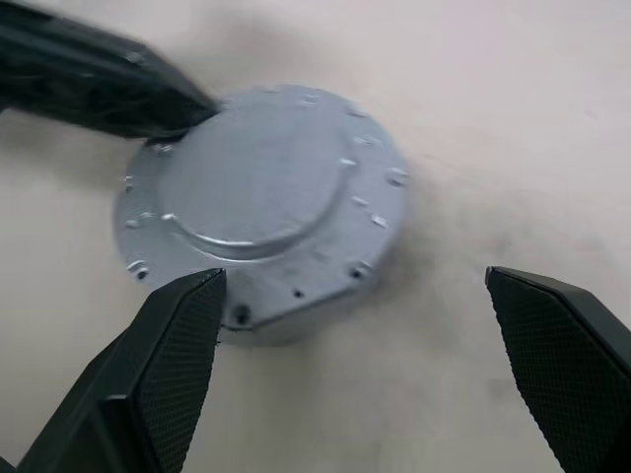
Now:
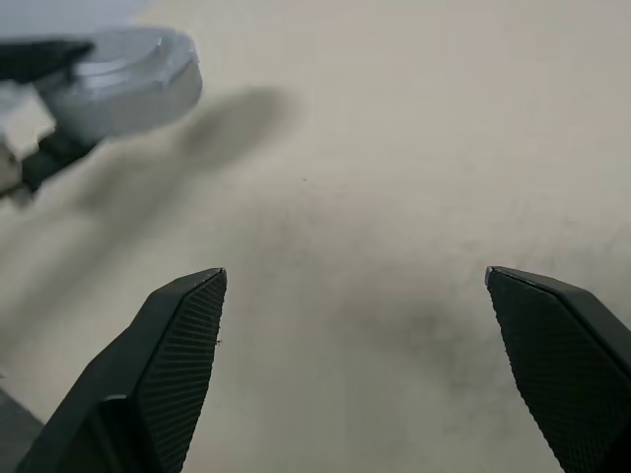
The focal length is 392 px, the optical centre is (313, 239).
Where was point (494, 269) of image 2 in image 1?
on the gripper
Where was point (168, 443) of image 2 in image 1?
on the gripper
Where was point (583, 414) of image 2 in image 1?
on the gripper
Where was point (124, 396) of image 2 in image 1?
on the gripper
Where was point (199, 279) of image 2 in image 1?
on the gripper
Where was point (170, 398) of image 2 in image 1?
on the gripper
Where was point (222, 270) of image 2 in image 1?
on the gripper
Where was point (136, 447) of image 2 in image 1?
on the gripper
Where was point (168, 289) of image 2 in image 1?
on the gripper
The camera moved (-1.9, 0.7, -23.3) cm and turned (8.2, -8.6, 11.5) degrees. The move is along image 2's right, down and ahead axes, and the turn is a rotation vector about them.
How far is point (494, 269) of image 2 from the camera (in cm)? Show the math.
In image 1: it moves with the camera, so can't triangulate
Depth by eye ≈ 9.9 cm
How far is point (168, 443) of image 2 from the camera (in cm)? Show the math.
In image 1: it moves with the camera, so can't triangulate
Depth by eye ≈ 6.5 cm
